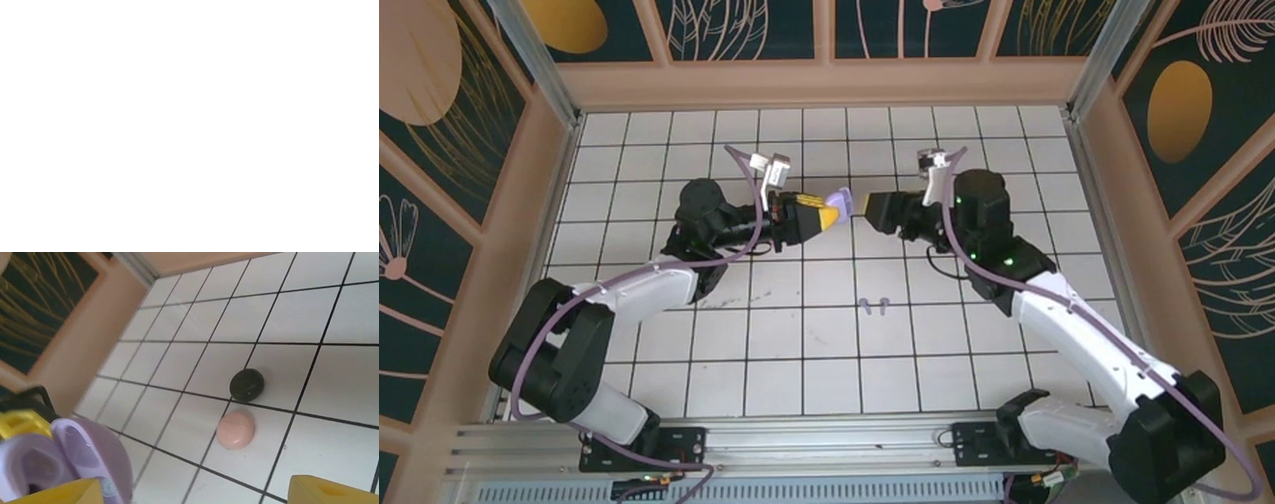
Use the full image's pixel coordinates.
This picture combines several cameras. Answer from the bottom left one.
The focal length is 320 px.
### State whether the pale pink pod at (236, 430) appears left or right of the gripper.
I'm going with right.

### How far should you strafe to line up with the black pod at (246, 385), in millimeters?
Looks like 75 mm to the right.

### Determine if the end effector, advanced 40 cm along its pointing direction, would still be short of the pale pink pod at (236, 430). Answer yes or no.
No.

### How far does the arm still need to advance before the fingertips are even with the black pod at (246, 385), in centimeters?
30.7 cm forward.

